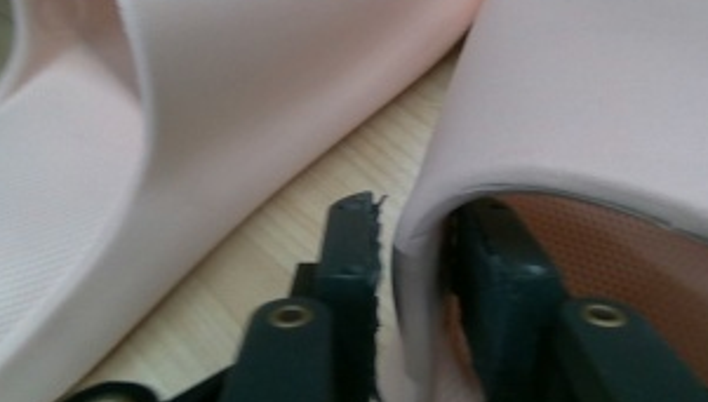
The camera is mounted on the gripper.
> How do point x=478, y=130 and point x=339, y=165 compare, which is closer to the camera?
point x=478, y=130
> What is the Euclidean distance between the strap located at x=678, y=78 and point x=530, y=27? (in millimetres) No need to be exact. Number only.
27
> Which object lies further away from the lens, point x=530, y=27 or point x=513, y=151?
point x=530, y=27
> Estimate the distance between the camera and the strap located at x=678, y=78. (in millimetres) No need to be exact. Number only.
81
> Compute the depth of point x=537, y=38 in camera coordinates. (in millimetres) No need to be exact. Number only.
90
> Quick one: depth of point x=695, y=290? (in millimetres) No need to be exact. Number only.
107
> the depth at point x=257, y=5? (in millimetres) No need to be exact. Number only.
123
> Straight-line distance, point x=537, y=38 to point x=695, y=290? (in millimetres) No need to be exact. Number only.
65
